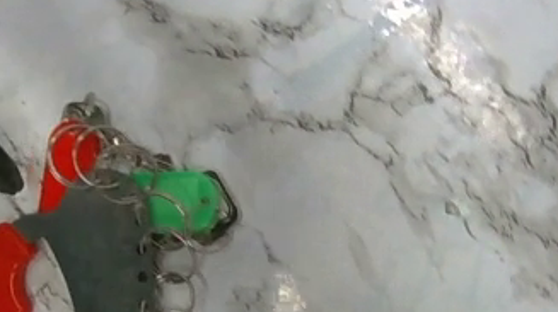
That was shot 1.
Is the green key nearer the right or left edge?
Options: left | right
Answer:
left
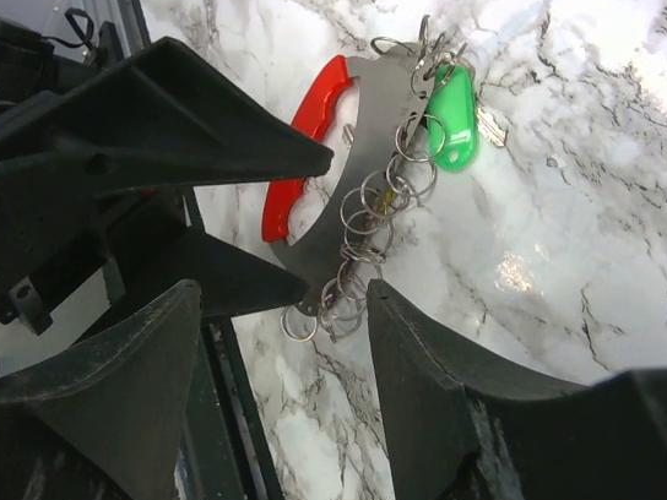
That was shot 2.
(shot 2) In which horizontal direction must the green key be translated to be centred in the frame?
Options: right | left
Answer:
left
